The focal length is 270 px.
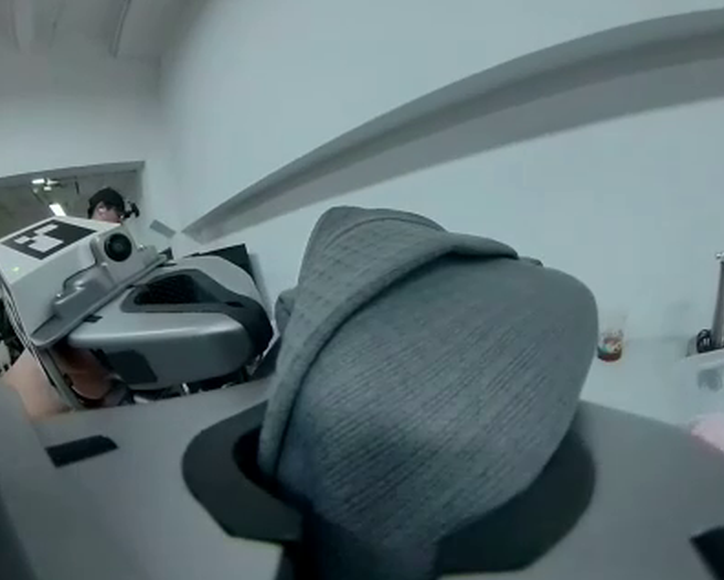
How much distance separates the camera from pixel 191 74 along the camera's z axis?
131.5 centimetres

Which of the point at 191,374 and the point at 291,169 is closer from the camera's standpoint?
the point at 191,374

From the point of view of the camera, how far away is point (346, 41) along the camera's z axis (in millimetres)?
617

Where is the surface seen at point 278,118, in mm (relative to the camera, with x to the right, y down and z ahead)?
(-332, -635, 902)

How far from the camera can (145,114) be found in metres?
1.75

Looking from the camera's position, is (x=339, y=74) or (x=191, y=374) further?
(x=339, y=74)

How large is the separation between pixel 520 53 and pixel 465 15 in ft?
0.57

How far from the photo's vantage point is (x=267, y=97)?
908 millimetres

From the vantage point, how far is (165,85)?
5.505 ft

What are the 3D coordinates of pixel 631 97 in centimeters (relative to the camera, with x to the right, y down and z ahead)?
(62.7, -41.8, 36.1)

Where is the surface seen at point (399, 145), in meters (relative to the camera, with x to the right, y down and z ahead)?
(0.116, -0.463, 0.799)

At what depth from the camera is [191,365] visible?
0.355 feet

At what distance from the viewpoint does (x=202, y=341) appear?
105mm

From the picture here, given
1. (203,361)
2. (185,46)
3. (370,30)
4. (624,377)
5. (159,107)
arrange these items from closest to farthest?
(203,361) < (624,377) < (370,30) < (185,46) < (159,107)

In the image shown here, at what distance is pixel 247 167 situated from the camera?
3.693 ft

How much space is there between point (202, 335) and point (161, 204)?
8.251 feet

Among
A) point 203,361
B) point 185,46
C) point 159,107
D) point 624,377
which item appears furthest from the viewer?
point 159,107

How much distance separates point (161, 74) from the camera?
5.601 ft

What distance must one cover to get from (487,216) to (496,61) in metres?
0.41

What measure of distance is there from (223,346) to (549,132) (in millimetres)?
781

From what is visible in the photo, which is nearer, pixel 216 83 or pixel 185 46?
pixel 216 83

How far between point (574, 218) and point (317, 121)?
32.41 inches

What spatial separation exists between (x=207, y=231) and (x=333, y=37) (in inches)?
71.19
